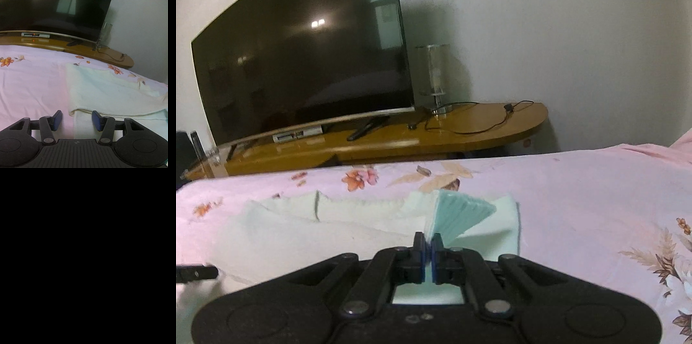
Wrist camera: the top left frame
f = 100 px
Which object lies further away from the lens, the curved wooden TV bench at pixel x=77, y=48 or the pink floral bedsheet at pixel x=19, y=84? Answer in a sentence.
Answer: That's the curved wooden TV bench.
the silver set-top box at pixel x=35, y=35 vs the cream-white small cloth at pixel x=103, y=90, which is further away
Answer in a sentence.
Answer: It would be the silver set-top box.
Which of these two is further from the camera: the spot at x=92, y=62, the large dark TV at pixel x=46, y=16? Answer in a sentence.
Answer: The large dark TV at pixel x=46, y=16 is further away.
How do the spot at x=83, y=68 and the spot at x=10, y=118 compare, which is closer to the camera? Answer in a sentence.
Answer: That would be the spot at x=10, y=118.
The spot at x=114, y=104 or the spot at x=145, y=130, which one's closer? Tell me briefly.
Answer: The spot at x=145, y=130, I think.
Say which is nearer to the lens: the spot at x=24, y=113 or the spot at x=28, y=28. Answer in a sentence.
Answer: The nearer one is the spot at x=24, y=113.
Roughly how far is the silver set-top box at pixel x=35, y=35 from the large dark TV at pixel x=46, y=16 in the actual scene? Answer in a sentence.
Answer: They're about 19cm apart.
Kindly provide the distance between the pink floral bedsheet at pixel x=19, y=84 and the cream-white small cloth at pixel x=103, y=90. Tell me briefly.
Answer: Roughly 20cm in a straight line.
